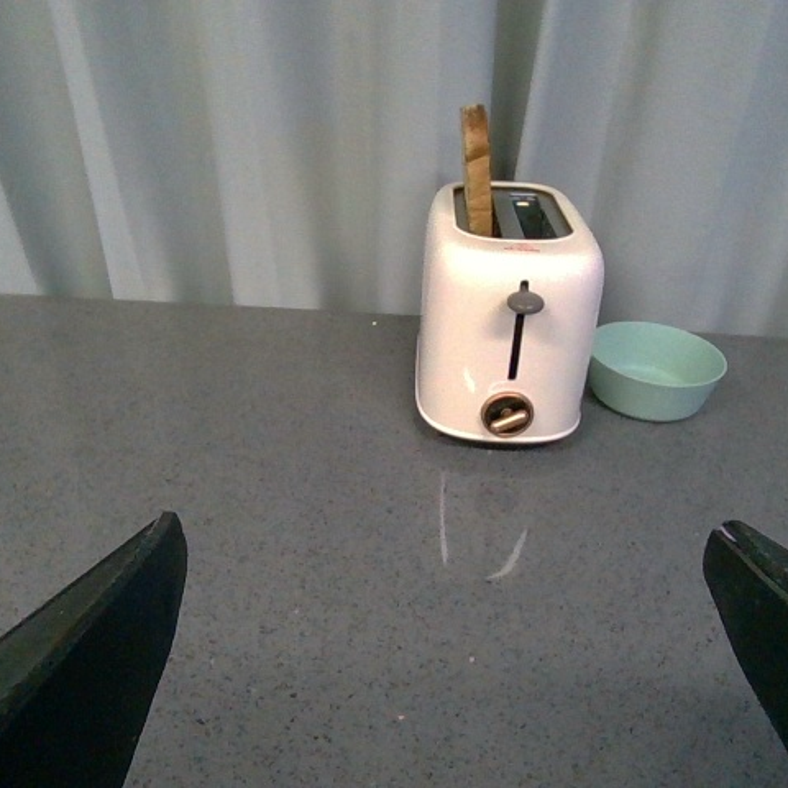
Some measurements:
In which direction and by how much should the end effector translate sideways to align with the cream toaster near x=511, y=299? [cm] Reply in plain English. The left/right displacement of the cream toaster near x=511, y=299 relative to the tool tip is 7.7 centimeters right.
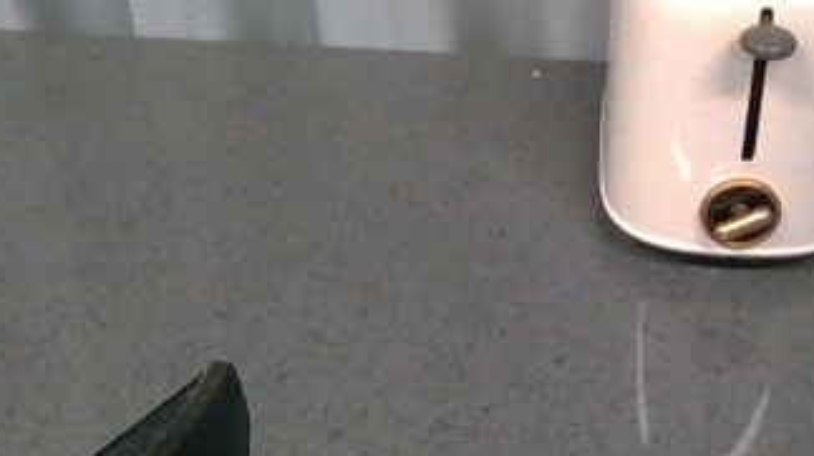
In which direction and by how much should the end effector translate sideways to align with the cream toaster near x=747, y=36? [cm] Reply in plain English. The left/right displacement of the cream toaster near x=747, y=36 relative to the tool tip is 7.7 centimeters right.
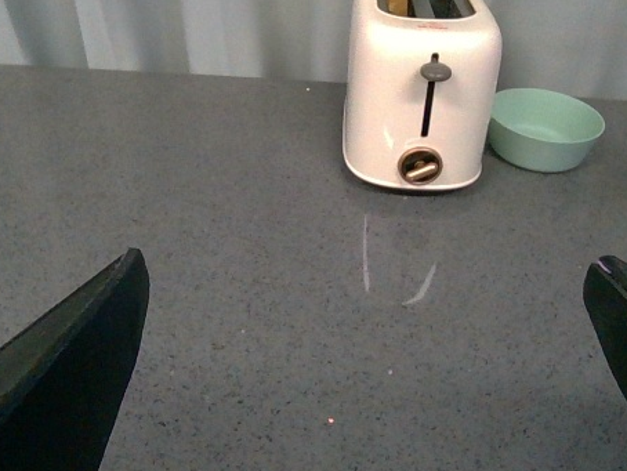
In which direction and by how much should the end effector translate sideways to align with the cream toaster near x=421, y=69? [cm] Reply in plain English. The left/right displacement of the cream toaster near x=421, y=69 relative to the tool tip is 7.7 centimeters right.
